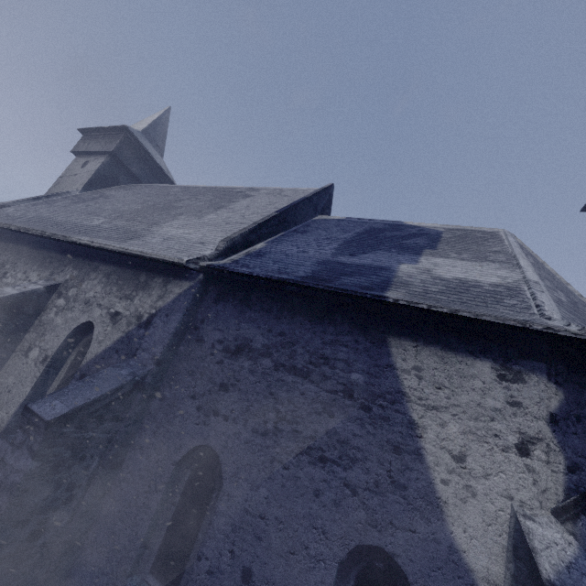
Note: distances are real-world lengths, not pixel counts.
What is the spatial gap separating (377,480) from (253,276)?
392cm

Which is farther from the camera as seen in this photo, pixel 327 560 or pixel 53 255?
pixel 53 255

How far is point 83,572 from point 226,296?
506 centimetres

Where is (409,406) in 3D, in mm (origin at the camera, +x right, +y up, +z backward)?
(1682, -1630, -4223)

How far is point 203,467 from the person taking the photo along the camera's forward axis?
500 centimetres

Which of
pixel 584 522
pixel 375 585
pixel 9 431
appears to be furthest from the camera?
pixel 9 431

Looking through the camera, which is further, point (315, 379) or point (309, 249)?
point (309, 249)

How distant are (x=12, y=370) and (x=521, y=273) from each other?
11.2m

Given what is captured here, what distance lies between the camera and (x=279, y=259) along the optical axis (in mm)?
6672

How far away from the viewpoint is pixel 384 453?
13.4ft

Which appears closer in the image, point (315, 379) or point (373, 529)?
point (373, 529)

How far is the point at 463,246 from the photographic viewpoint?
7.23 meters

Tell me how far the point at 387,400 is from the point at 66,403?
4.91 metres

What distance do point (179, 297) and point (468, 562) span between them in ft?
19.7

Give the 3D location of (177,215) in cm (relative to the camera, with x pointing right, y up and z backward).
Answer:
(-386, 258, -977)

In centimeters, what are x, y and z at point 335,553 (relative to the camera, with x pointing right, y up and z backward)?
(55, -336, -378)

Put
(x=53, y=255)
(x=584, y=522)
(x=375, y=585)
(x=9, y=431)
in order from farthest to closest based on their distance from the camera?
1. (x=53, y=255)
2. (x=9, y=431)
3. (x=375, y=585)
4. (x=584, y=522)

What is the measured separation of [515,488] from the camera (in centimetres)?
350

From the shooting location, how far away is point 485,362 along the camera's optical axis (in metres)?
4.15

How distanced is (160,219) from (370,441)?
28.9ft

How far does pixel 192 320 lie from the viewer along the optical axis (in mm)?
6203

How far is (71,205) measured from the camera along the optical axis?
1241 centimetres

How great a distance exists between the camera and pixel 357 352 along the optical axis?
4797 mm
